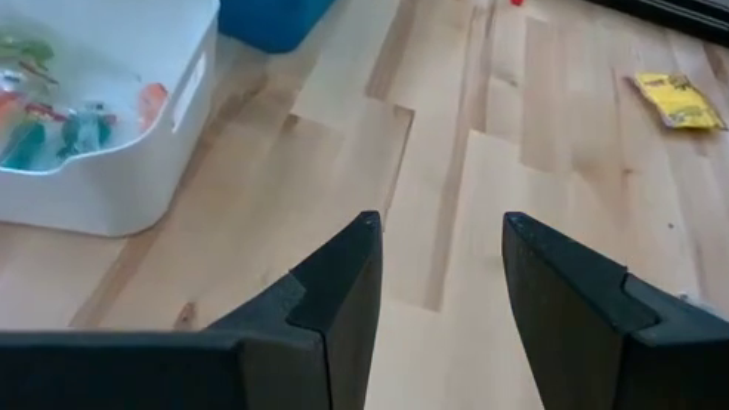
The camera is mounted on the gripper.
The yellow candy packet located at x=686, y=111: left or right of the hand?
right
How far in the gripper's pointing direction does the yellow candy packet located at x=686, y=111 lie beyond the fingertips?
33.8 centimeters
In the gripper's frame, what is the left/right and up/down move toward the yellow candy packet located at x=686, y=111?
right 25.9 centimeters, then down 6.6 centimeters
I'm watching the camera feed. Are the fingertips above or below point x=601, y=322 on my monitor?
above
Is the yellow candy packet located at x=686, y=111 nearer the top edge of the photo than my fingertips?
yes
